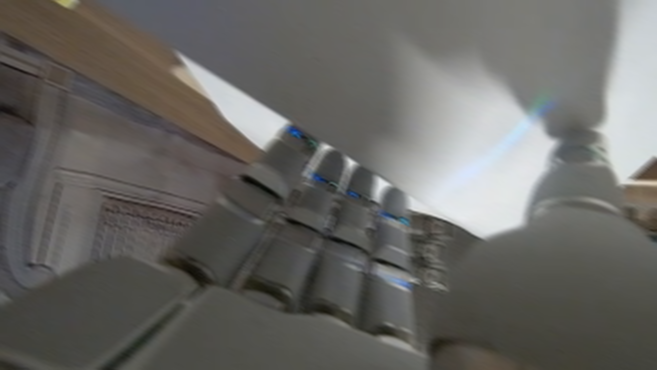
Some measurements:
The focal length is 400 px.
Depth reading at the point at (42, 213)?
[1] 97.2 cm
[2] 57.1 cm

[2]

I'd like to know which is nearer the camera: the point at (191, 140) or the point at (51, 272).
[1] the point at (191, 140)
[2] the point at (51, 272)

[2]

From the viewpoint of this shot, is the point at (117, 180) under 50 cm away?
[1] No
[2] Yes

[1]

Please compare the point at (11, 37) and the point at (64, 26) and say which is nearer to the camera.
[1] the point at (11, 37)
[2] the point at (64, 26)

[2]

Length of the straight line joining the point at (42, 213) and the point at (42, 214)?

0.2 cm

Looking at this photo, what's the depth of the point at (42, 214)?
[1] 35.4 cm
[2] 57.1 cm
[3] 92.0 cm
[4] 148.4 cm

[2]

